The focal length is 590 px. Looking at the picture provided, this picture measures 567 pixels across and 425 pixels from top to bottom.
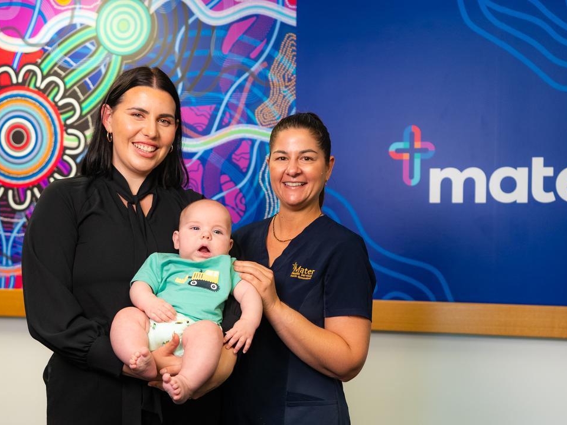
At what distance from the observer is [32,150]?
3.09 meters

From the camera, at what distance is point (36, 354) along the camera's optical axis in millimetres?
3117

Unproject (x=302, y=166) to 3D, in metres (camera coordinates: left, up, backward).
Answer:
(-0.06, 0.14, -1.78)

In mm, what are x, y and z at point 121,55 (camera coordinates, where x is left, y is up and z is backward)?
(805, 784, -3015)

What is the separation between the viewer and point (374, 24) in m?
2.73

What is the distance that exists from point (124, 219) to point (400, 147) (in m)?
1.44

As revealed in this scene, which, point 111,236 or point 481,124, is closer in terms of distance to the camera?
point 111,236

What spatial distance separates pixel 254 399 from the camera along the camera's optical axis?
1.71 meters

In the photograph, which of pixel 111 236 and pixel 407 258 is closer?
pixel 111 236

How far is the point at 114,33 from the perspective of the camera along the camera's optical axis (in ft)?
9.90

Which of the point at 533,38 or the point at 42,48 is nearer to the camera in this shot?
the point at 533,38

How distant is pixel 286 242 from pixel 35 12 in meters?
2.11

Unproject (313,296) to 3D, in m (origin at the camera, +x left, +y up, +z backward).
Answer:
(-0.09, -0.25, -1.72)

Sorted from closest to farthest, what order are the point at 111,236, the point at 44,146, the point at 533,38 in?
the point at 111,236 < the point at 533,38 < the point at 44,146

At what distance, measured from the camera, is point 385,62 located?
8.93 feet

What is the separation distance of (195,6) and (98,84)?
63cm

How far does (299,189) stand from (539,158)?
131 cm

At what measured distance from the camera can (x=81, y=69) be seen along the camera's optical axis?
3.05 m

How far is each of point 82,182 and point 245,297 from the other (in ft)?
1.85

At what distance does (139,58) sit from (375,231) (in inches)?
57.2

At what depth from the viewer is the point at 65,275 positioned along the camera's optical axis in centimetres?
154

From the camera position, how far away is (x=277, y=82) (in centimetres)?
284

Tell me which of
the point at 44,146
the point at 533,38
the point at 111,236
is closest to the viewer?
the point at 111,236
